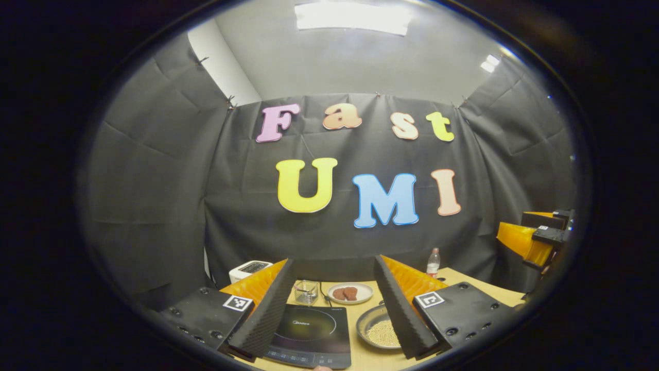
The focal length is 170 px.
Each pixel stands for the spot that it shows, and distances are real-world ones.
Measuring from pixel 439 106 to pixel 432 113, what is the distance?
0.705 ft

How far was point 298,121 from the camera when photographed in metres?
1.104

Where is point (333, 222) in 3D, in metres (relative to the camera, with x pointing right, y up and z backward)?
(0.021, -0.206, -0.859)

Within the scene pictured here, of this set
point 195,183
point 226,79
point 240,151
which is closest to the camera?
point 195,183

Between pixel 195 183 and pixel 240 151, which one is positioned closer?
pixel 195 183

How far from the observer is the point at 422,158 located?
94.0 centimetres

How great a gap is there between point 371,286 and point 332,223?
0.457 metres

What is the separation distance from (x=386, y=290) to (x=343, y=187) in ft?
2.672

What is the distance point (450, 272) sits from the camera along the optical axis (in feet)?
2.141

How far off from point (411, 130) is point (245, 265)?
4.512 ft

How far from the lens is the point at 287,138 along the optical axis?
1.046 m

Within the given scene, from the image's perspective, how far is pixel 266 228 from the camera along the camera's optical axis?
0.852m

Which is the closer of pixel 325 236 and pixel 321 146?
pixel 325 236

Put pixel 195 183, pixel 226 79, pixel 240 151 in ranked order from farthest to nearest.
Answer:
pixel 226 79
pixel 240 151
pixel 195 183

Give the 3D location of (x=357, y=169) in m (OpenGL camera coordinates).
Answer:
(0.160, 0.125, -0.938)

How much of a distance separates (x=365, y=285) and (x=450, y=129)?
1417 millimetres

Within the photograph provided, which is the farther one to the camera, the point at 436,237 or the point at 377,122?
the point at 377,122

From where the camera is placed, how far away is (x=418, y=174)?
0.910m

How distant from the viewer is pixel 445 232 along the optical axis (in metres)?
0.810

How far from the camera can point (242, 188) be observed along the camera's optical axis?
3.016 ft

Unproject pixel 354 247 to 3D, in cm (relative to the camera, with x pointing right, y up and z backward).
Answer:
(13.8, -36.4, -83.0)

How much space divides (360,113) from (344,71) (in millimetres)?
1831

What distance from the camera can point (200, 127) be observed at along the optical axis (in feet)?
2.779
